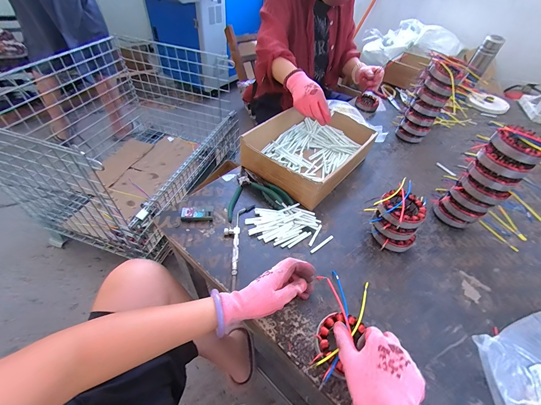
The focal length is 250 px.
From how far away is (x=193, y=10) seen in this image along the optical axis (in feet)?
4.844

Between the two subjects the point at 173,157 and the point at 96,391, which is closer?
the point at 96,391

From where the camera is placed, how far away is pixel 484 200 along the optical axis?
510mm

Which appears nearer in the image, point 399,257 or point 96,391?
point 96,391

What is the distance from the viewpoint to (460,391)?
1.208 feet

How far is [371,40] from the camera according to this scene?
1.384 m

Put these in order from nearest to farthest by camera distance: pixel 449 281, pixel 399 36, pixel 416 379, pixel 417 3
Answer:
pixel 416 379 → pixel 449 281 → pixel 399 36 → pixel 417 3

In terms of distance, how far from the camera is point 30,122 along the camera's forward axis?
3.481ft

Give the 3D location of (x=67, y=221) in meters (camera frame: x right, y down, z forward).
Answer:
(-0.829, 0.079, 1.006)

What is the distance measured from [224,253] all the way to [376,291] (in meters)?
0.298

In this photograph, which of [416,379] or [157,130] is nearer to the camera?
[416,379]

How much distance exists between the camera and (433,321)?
43.6cm

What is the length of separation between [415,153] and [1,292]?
1578 mm

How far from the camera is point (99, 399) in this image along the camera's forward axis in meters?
0.340

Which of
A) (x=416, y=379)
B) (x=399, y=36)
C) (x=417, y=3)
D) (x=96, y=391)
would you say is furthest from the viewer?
(x=417, y=3)

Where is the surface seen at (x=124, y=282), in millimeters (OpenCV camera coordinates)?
(-260, 143, 440)

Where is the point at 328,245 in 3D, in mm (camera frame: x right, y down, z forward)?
(123, 90, 520)

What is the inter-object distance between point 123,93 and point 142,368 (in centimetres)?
133.5

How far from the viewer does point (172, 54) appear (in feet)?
3.618

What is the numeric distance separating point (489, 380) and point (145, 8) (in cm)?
210.0

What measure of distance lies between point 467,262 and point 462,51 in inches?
50.86

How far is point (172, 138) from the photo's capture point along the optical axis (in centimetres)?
141.1

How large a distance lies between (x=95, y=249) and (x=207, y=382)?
743 millimetres
